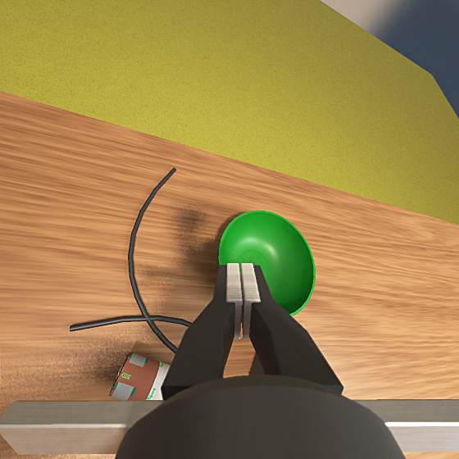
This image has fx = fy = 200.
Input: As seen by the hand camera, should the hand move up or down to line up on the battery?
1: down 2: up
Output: 1
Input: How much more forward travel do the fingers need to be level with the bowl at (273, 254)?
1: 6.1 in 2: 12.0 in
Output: 1
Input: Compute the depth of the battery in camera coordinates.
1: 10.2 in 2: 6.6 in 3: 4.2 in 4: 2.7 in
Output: 2
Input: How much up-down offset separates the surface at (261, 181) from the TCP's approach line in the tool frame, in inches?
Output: 0.5 in up
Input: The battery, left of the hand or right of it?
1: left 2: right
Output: 1
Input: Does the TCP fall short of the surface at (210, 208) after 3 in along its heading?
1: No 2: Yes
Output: 2
